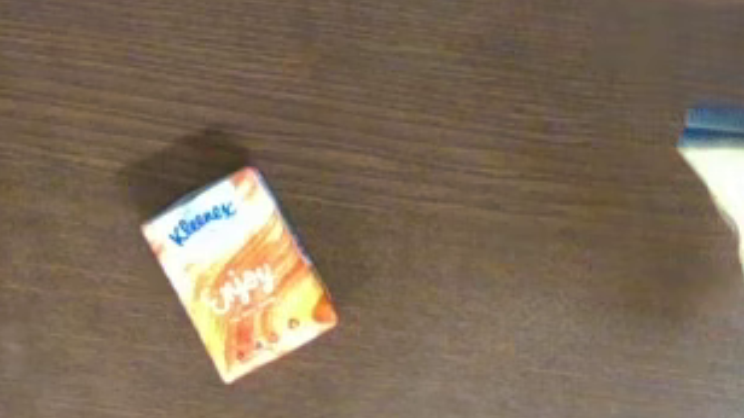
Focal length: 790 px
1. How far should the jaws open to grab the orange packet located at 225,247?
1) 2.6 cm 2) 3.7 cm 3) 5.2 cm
3) 5.2 cm
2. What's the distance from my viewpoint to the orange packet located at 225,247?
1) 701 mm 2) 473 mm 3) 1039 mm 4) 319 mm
4) 319 mm
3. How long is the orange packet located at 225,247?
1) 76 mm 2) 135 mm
1) 76 mm
